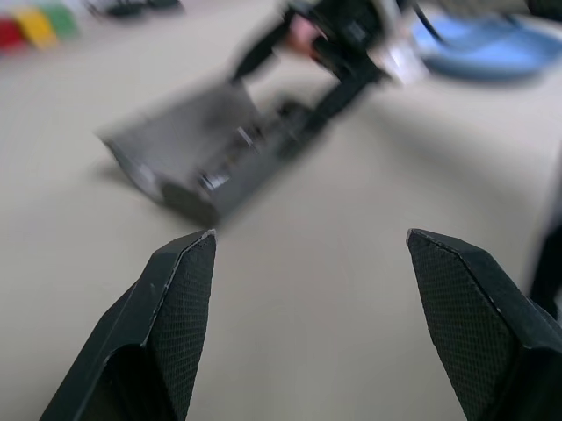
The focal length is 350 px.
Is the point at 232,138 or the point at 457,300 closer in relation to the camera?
the point at 457,300

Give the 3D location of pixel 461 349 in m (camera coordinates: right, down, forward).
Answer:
(0.038, 0.029, 0.072)

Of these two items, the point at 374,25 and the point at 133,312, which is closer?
the point at 133,312

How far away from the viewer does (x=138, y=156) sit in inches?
10.82

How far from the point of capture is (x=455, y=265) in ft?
0.248

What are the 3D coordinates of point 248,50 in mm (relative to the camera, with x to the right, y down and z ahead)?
(-30, -148, 318)

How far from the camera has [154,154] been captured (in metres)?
0.282

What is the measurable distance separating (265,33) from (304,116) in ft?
0.332

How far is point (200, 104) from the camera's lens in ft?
1.047

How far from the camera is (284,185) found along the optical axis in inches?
11.05

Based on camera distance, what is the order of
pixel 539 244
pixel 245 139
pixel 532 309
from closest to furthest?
pixel 532 309 → pixel 539 244 → pixel 245 139

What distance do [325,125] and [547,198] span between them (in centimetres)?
18.6

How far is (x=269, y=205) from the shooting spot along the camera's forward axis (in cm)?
26.4

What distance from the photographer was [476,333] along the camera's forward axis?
67mm

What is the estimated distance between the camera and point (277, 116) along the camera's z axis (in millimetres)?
313

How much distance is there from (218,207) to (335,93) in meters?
0.121

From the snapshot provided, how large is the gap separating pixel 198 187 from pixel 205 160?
77mm

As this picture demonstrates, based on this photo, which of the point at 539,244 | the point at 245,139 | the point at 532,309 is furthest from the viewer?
the point at 245,139

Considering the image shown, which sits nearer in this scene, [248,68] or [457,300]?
[457,300]

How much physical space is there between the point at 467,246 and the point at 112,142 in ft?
0.850

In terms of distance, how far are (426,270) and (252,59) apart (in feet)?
0.925

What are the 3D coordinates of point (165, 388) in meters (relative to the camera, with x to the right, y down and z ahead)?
(-0.021, 0.032, 0.061)

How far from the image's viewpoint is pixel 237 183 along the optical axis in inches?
9.62
